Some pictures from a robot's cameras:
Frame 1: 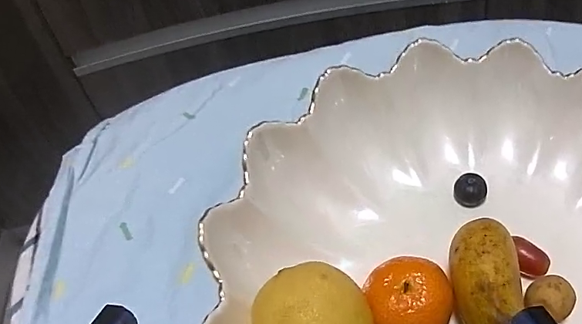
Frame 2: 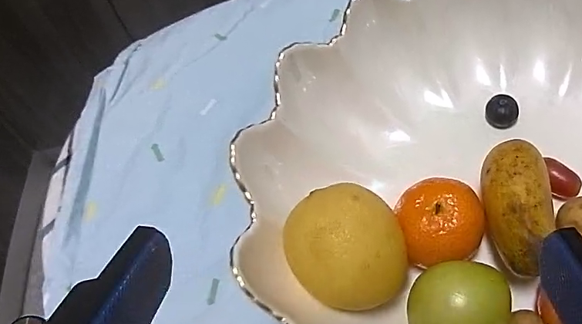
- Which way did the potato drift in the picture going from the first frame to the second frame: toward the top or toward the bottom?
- Toward the top.
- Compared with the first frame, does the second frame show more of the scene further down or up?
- Down.
